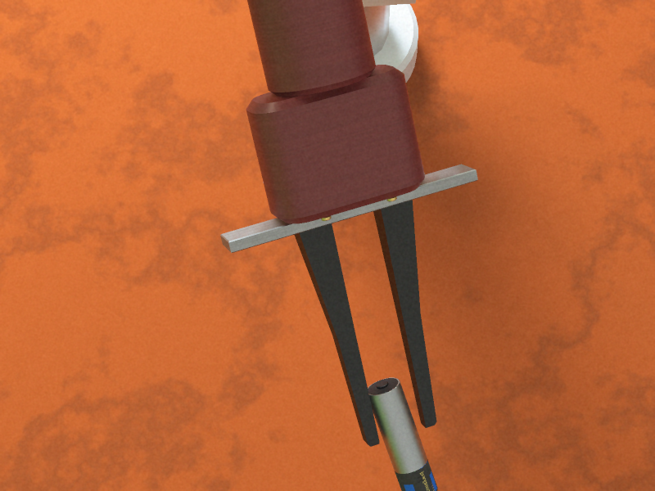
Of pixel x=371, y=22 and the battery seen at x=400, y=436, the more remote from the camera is pixel x=371, y=22.
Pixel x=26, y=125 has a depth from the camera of 1076 mm.
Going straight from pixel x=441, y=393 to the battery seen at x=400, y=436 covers 294 mm.
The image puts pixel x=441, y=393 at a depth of 983 mm.
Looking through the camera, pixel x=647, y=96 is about 1079 mm away.
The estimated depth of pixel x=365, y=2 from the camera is 961 mm.
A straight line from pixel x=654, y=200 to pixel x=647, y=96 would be 91 mm long.
